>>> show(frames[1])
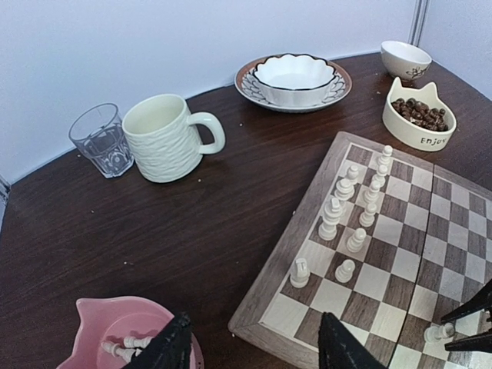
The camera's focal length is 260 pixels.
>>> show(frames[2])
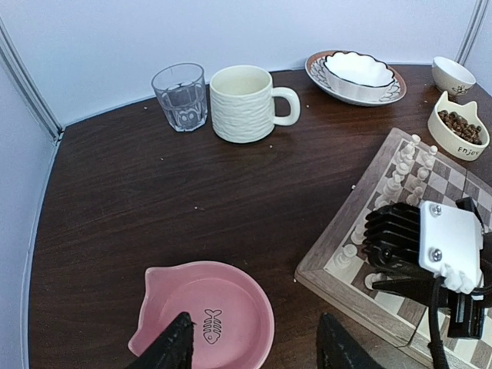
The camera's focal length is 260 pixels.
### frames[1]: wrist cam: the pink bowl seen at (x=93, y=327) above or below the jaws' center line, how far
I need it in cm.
down 11.9 centimeters

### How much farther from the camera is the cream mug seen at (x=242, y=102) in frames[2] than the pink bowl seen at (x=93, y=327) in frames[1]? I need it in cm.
12.8 centimeters

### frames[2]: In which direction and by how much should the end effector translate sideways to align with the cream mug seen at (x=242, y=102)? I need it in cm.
left 1.8 centimeters

